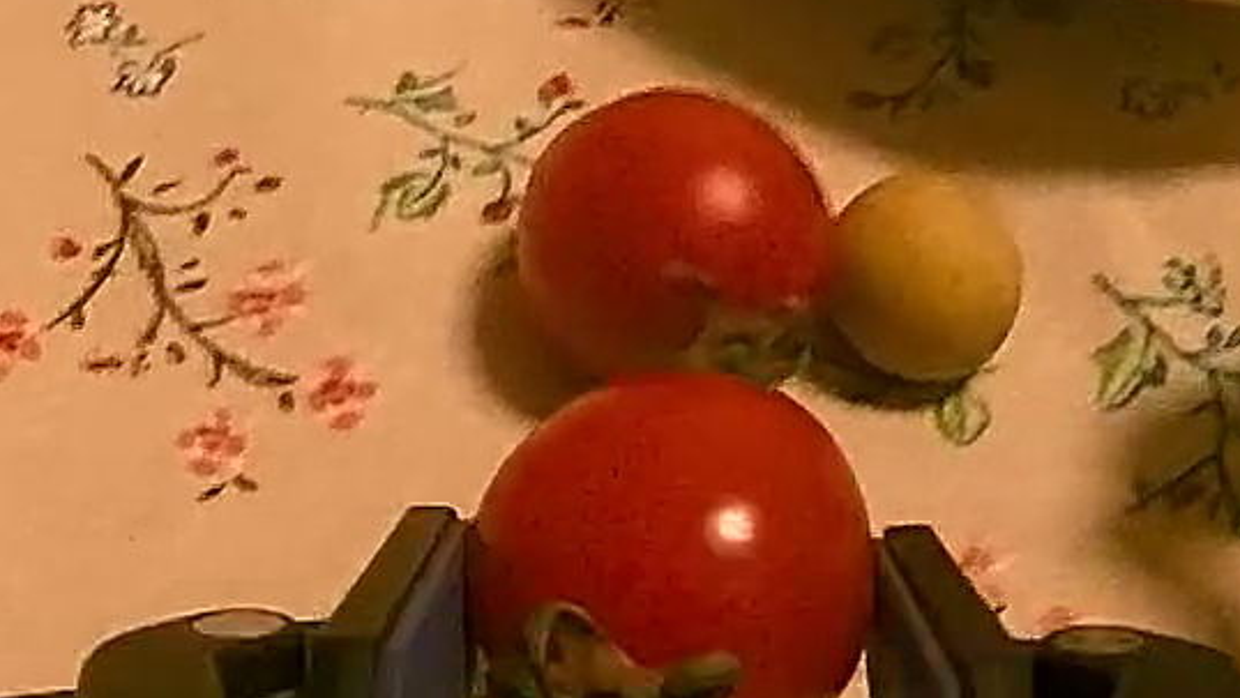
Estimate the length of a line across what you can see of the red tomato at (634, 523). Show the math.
Physical span ≈ 3.4 cm
Edge pixels: (505, 460), (863, 635)
Span in the image = √((863 − 505)² + (635 − 460)²) = 398 px
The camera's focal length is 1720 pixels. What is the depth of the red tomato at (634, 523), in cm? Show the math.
Depth = focal length × physical span / span in the image = 1720 × 3.4 / 398 = 14.7 cm
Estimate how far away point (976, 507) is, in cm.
21.3
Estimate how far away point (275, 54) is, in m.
0.256
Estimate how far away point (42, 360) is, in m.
0.212
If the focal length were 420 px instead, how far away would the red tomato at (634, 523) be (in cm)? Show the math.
Depth = focal length × physical span / span in the image = 420 × 3.4 / 398 = 3.6 cm
